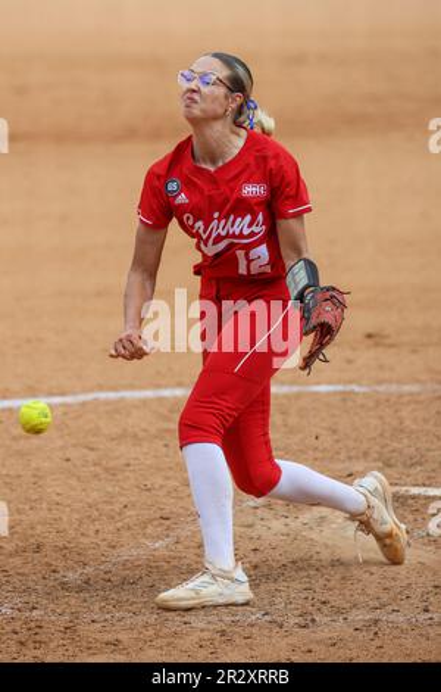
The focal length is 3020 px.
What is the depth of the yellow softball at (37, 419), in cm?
1482.8
